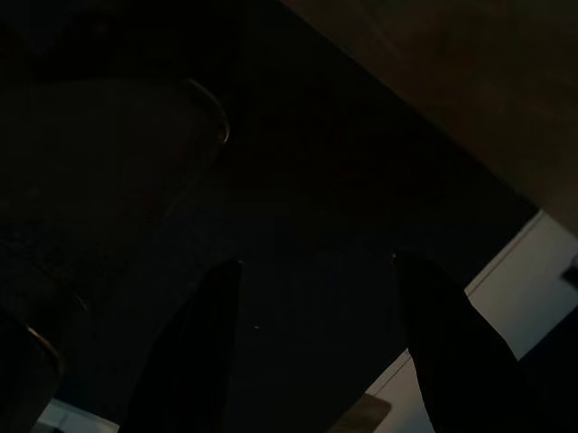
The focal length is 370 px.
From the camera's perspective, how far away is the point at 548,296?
750 millimetres
